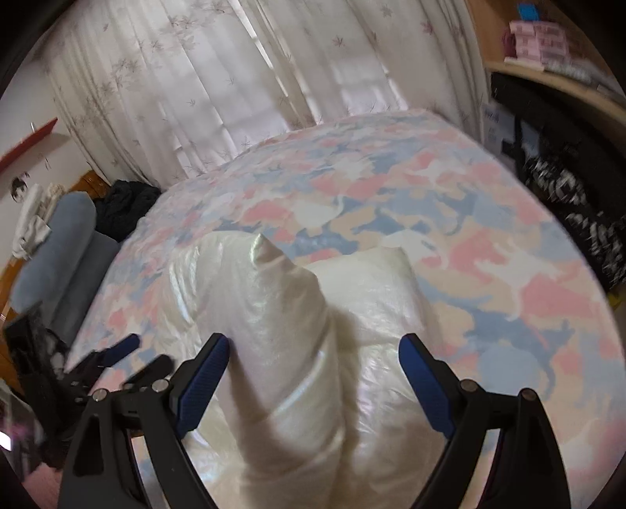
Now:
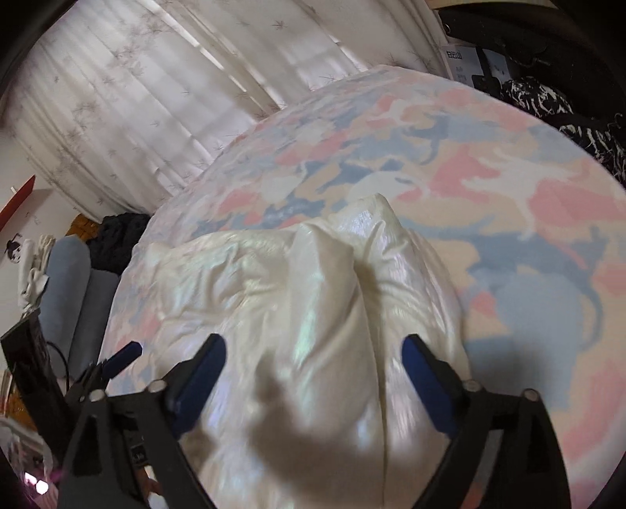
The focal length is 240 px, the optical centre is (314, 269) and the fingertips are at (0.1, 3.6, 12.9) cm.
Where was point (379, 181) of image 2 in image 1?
[407, 238]
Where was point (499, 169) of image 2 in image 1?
[506, 257]
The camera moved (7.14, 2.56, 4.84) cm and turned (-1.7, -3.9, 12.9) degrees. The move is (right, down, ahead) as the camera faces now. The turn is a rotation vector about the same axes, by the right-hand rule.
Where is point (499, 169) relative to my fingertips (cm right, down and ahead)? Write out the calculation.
Same point in image 1: (506, 257)
Lens distortion: too large to triangulate
Depth by eye ≈ 19.4 cm
Right of the camera ≈ 21.0 cm
Down from the camera ≈ -11.3 cm
From the fingertips = (right, down, depth) - fingertips = (21.0, -11.3, 19.4) - (0.1, 3.6, 12.9) = (20.9, -14.9, 6.5) cm
Between the fingers? no
